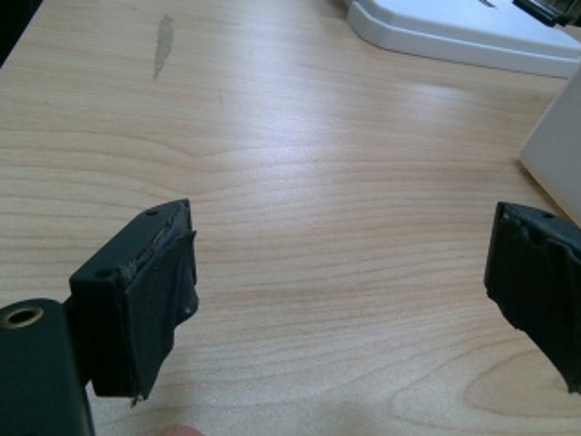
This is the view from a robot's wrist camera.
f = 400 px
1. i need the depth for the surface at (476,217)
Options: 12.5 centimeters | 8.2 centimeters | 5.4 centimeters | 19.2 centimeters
19.2 centimeters
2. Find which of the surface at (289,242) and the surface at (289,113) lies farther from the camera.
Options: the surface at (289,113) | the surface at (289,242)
the surface at (289,113)
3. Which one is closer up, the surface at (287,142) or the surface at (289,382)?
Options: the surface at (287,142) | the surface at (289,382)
the surface at (289,382)
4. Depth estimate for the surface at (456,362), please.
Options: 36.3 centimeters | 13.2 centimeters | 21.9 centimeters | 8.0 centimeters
13.2 centimeters
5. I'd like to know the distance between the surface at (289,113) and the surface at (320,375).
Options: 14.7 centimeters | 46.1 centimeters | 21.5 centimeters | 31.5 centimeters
14.7 centimeters
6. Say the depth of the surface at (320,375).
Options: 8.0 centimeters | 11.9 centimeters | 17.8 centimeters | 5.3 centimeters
11.9 centimeters
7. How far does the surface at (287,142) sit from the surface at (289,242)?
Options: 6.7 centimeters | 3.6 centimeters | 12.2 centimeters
6.7 centimeters
